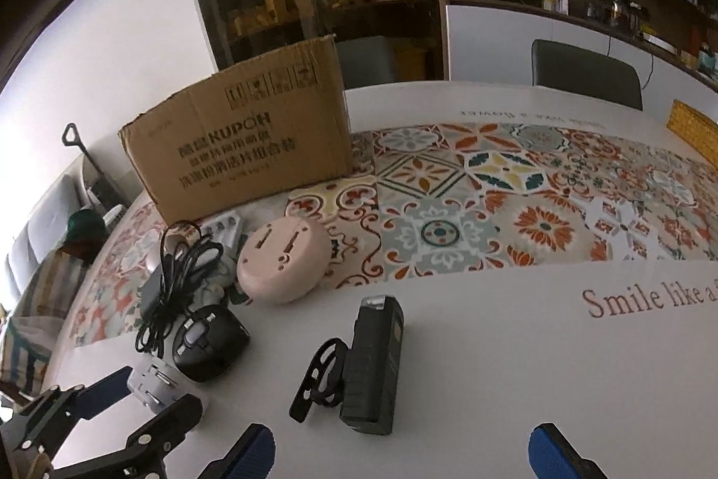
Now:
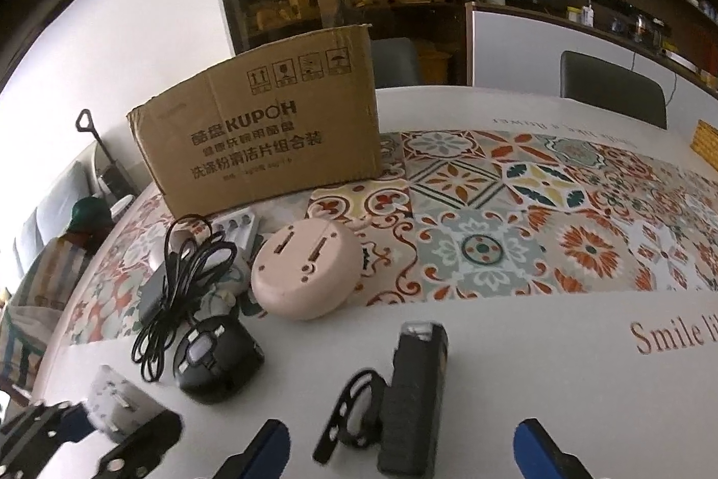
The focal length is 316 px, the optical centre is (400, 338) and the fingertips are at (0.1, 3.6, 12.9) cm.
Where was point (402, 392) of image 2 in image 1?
[360, 354]
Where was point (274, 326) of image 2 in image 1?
[259, 311]
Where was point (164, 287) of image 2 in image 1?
[161, 285]
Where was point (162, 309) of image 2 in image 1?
[160, 304]
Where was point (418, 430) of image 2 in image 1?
[373, 384]
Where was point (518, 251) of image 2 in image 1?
[473, 232]
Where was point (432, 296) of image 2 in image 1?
[393, 276]
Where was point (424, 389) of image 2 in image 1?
[378, 350]
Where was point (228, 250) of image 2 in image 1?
[216, 250]
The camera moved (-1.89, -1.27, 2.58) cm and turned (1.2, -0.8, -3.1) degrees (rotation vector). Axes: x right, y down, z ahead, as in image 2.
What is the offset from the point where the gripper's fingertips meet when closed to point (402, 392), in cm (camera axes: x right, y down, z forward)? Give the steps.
Match in image 1: (360, 354)
Lens distortion: small
Corrected for the turn = (360, 354) rotated by (-1.2, 0.8, 3.1) degrees = (363, 359)
Disparity in x = 363 − 402 = -39 px
Pixels from centre = 363 − 400 = -37 px
Depth = (focal length × move right − pixels from centre × move ahead) / disparity = (316 × (-1.89) − (-37) × 2.58) / (-39) = (-597.24 − (-95.46)) / (-39) = -501.78 / (-39) = 12.9 cm
Right of the camera = (x − centre x) × depth / focal length = (402 − 400) × 12.9 / 316 = 0.1 cm
Down from the camera = (y − centre y) × depth / focal length = (392 − 338) × 12.9 / 316 = 2.2 cm
From the fingertips = (right, down, depth) − fingertips = (0.1, 2.2, 12.9) − (0.1, 3.6, 12.9) = (0.0, -1.4, 0.0) cm
Would closing now pinch that exact spot? maybe
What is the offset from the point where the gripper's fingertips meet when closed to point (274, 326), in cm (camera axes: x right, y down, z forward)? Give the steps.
Match in image 1: (259, 311)
Lens distortion: too large to triangulate
Estimated depth ≈ 18.6 cm
Right of the camera ≈ -7.9 cm
Down from the camera ≈ -0.8 cm
From the fingertips = (right, down, depth) − fingertips = (-7.9, -0.8, 18.6) − (0.1, 3.6, 12.9) = (-8.0, -4.4, 5.7) cm
Would closing now pinch that exact spot? no
